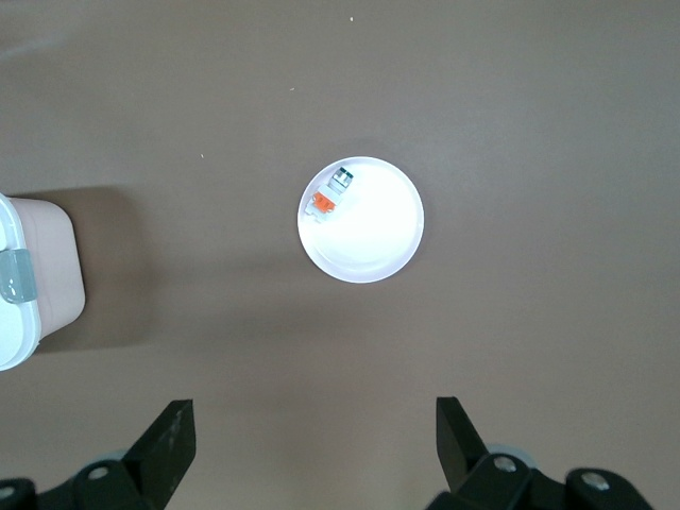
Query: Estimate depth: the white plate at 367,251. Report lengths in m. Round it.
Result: Close to 0.62 metres.
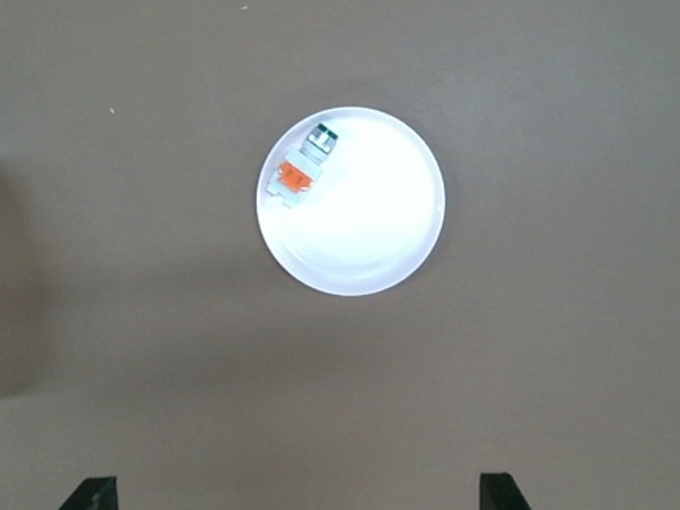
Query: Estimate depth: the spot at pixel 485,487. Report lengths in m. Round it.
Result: Close to 0.14 metres.
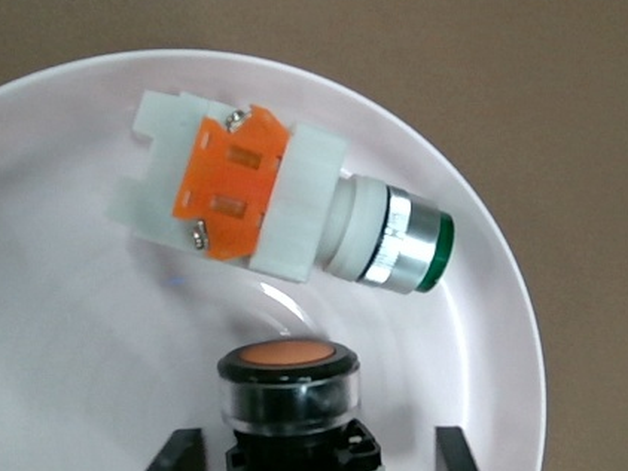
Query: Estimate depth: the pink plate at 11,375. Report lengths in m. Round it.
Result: Close to 0.15 metres.
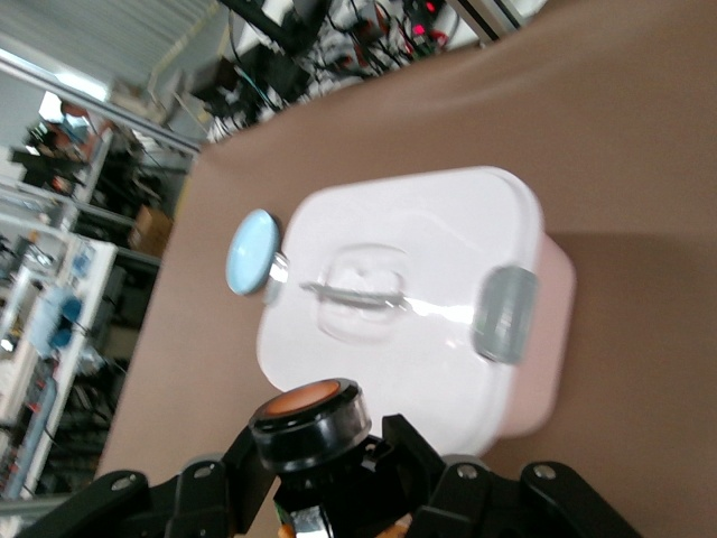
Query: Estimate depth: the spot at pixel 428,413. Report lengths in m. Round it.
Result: Close to 0.32 metres.
